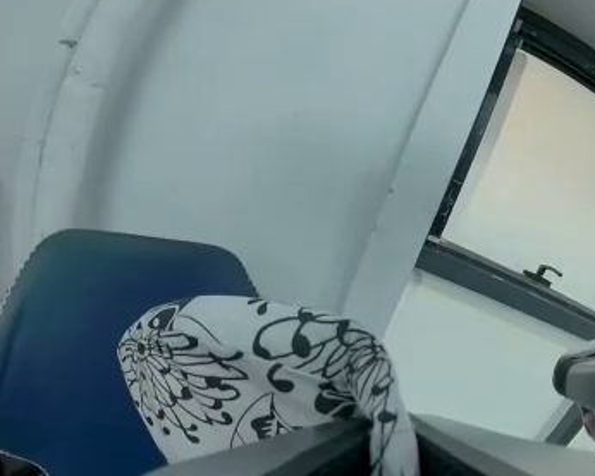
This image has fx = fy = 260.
<question>Depth-wise, which is further back, point (387, 241) or point (585, 382)?</question>
<answer>point (387, 241)</answer>
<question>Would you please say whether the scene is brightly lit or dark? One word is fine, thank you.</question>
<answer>Bright</answer>
<question>I want the one farther from the camera, point (339, 83) or the fabric seen at (248, 366).</question>
<answer>point (339, 83)</answer>
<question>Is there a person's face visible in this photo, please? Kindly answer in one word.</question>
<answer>No</answer>
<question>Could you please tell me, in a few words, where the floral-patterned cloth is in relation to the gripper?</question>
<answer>Between the gripper's fingers</answer>
<question>Are the camera and point (191, 81) less than 10 inches apart? Return a boolean.</question>
<answer>false</answer>
